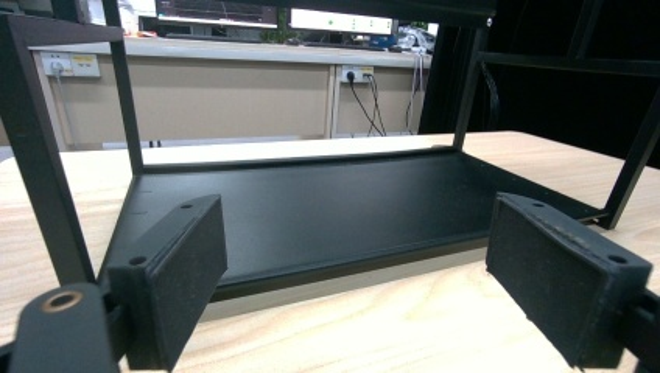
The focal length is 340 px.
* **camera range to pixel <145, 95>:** 129 cm
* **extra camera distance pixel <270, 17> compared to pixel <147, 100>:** 35 cm
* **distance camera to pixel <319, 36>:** 177 cm
